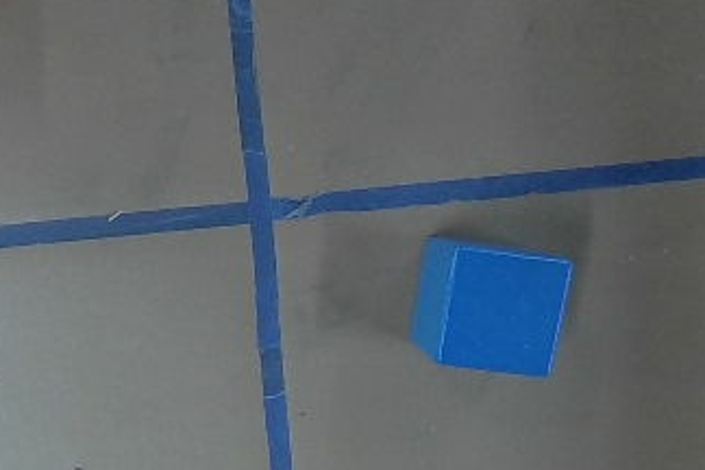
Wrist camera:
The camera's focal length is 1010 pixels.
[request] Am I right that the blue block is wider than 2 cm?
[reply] Yes.
